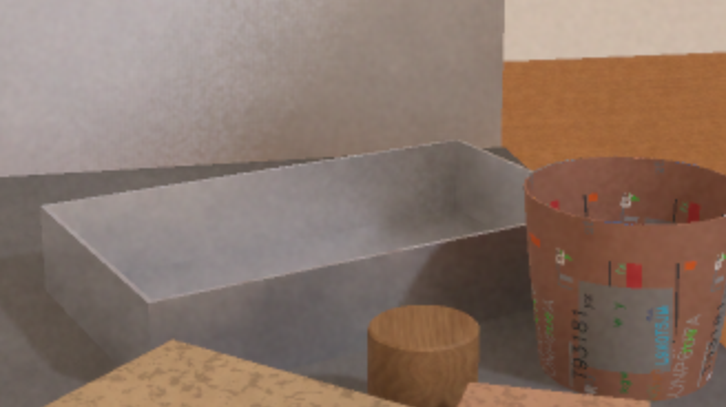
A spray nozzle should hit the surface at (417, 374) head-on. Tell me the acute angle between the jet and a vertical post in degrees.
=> ~90 degrees
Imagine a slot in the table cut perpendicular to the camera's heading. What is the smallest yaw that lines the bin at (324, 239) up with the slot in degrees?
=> ~29 degrees
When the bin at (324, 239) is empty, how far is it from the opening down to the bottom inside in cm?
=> ~4 centimeters
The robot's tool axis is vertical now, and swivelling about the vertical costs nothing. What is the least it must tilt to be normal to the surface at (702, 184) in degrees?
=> ~85 degrees
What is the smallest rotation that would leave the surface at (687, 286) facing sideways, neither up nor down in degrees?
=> ~7 degrees
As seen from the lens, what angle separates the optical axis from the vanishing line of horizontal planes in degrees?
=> ~19 degrees
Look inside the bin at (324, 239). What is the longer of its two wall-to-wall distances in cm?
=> ~23 centimeters
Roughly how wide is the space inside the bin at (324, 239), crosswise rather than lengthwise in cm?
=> ~13 centimeters
